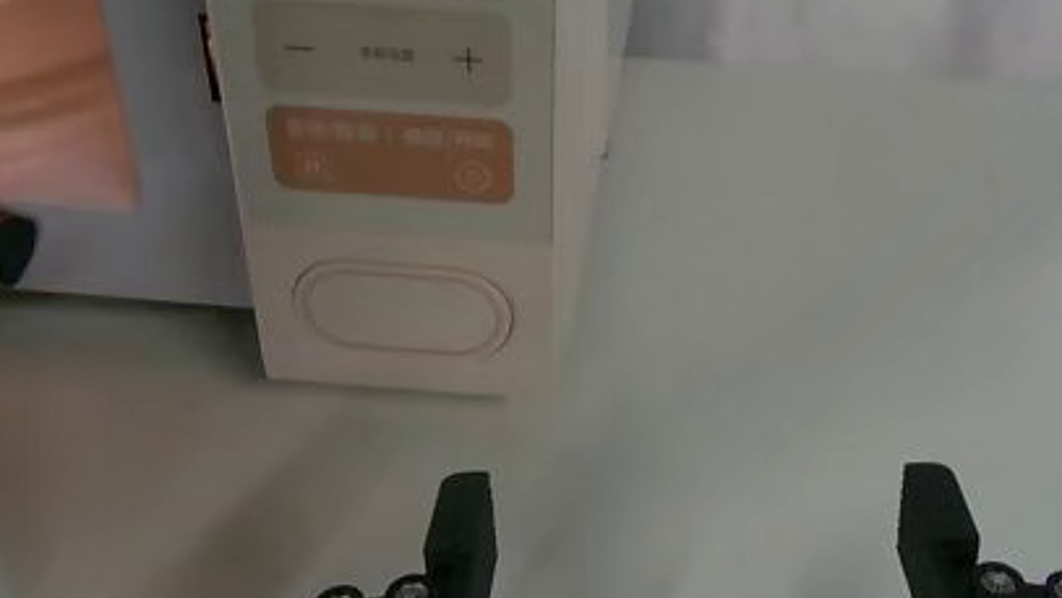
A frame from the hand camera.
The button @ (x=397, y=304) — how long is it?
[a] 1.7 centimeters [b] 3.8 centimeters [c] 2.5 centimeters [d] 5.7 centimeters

d

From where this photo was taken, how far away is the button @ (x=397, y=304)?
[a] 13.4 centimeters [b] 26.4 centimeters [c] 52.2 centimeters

b

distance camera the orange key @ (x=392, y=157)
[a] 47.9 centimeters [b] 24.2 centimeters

b

